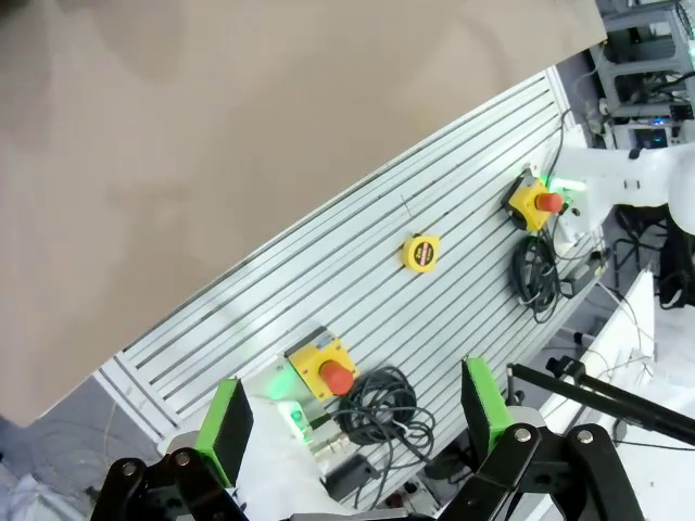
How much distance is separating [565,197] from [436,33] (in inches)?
18.71

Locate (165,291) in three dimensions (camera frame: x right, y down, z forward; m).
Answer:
(-0.177, 0.024, 0.350)

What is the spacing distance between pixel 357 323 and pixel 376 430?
7.31 inches

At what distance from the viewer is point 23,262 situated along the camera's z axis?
278mm

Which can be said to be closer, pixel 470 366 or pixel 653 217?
pixel 470 366

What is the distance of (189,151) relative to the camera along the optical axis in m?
0.337

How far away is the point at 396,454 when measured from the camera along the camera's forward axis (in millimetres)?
677

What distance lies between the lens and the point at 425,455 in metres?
0.693

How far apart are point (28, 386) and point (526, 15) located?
2.734 ft

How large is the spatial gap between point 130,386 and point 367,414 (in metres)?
0.367

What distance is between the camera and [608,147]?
2.121m

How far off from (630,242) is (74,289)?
320.1 centimetres

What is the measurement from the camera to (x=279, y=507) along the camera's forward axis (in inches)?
13.76

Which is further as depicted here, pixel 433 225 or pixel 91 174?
pixel 433 225

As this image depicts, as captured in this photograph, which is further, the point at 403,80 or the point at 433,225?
the point at 433,225

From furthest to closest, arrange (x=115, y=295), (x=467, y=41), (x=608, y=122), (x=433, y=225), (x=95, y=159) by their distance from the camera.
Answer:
(x=608, y=122) > (x=433, y=225) > (x=467, y=41) > (x=115, y=295) > (x=95, y=159)

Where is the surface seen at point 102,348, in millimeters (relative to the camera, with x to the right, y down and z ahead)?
(-242, 81, 327)

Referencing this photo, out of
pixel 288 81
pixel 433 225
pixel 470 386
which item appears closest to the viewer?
pixel 470 386

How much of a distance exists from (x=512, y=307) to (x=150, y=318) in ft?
2.253

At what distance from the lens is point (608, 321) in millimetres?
847

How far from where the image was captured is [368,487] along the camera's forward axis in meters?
0.655

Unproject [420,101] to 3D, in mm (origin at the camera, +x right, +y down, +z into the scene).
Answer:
(85, -198, 440)

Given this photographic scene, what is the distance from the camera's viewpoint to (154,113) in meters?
0.315
